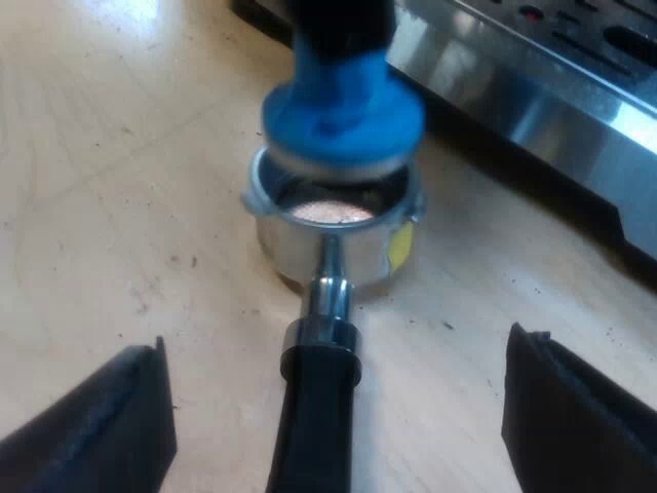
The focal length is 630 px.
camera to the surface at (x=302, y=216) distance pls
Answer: About 23.1 cm.
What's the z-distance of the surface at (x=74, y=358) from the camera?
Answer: 20.8 cm or so.
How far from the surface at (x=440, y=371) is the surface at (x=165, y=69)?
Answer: Just about 19.6 cm.
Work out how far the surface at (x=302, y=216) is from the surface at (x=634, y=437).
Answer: Best guess: 16.7 cm.
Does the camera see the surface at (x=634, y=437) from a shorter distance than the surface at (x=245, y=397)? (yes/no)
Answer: yes
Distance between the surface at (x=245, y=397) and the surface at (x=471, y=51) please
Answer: Roughly 16.2 cm in a straight line.
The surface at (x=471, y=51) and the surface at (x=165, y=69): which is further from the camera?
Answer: I'd go with the surface at (x=165, y=69).
